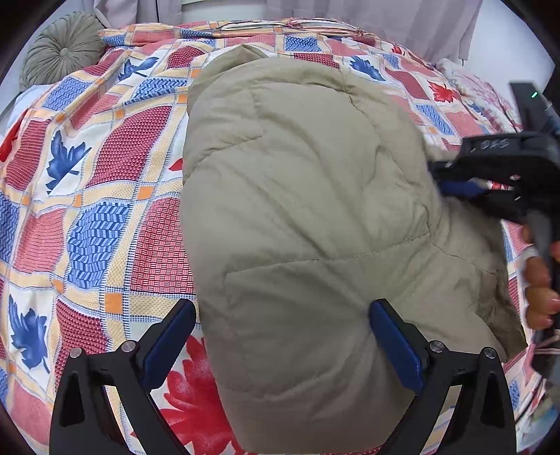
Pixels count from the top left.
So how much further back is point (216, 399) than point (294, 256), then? 3.0 cm.
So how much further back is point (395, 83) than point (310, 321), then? 28.1 cm.
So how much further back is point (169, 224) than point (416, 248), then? 5.5 cm.
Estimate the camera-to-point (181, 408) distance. 12.3 cm.
